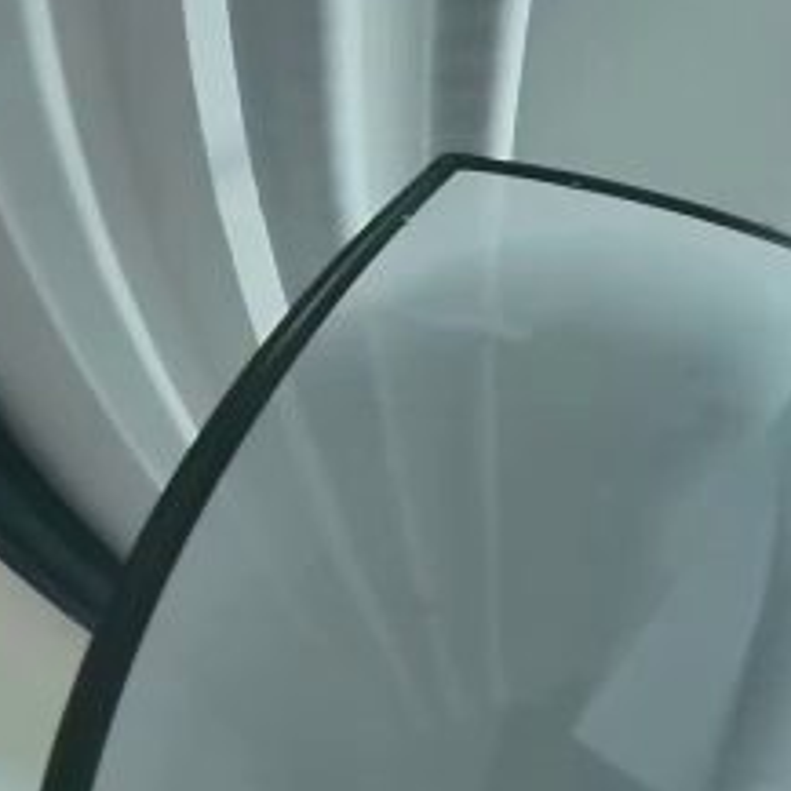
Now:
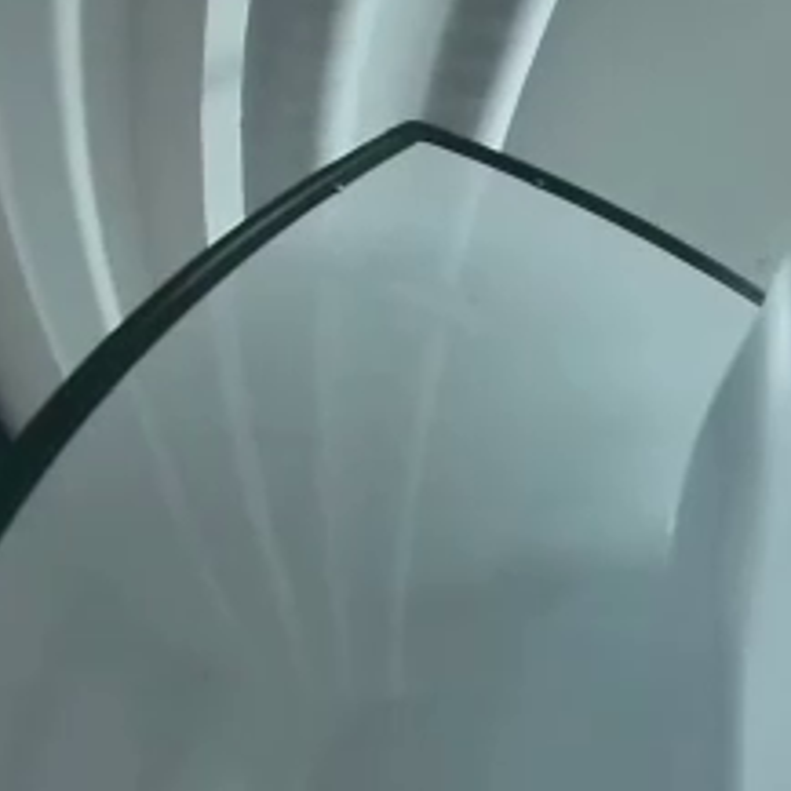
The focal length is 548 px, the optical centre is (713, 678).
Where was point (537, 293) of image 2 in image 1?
[587, 280]
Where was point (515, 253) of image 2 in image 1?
[557, 250]
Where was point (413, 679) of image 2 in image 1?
[562, 602]
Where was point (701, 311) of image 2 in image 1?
[733, 268]
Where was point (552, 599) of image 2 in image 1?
[666, 523]
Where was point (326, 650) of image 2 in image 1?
[483, 590]
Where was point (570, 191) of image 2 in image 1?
[587, 189]
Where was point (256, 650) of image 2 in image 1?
[422, 599]
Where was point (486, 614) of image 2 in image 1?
[613, 542]
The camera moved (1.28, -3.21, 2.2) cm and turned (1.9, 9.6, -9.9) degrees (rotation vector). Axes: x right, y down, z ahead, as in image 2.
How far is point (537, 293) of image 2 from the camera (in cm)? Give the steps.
Match in image 1: (587, 280)
Lens distortion: too large to triangulate
Depth ≈ 23.5 cm
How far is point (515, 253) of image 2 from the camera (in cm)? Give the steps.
Match in image 1: (557, 250)
Lens distortion: too large to triangulate
Depth ≈ 23.8 cm
